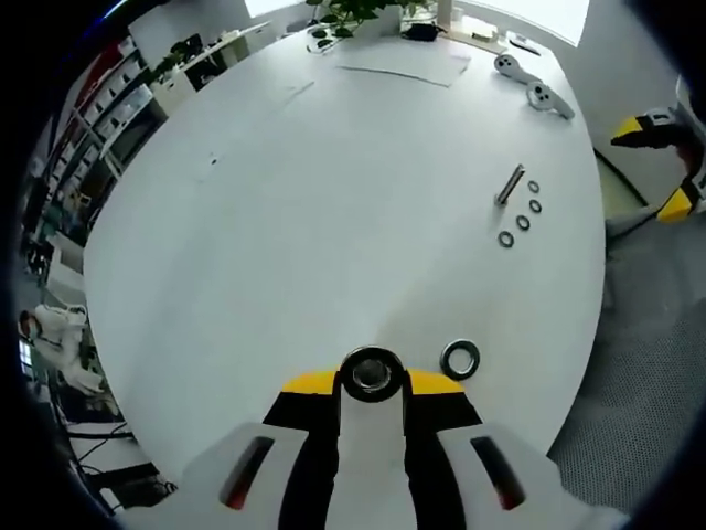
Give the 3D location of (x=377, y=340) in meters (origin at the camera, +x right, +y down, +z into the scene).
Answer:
(0.008, 0.061, 0.192)

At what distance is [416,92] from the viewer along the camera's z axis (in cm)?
30.9

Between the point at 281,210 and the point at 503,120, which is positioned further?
the point at 503,120

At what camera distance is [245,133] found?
31.2 centimetres

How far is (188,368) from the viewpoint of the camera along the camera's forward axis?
0.632 ft

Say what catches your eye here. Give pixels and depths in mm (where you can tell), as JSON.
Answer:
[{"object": "round white desk", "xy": [332, 199], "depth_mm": 242}, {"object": "short upright metal cylinder", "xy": [370, 374], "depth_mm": 123}, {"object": "dark ring washer", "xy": [460, 359]}]

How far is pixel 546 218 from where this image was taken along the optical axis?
21.5 cm

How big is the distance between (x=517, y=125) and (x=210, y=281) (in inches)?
19.67

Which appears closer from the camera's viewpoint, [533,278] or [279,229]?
[533,278]

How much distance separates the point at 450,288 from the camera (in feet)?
0.66

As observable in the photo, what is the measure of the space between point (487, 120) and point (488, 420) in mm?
392

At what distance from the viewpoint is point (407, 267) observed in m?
0.21

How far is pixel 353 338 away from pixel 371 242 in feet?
0.30

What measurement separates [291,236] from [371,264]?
88 millimetres

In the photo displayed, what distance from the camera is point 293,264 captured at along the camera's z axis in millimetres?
221

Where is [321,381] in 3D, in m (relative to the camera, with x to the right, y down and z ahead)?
(-0.019, 0.047, 0.088)

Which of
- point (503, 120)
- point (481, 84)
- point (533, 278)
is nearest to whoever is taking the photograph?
point (533, 278)

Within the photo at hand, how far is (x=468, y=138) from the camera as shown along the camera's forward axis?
262 millimetres
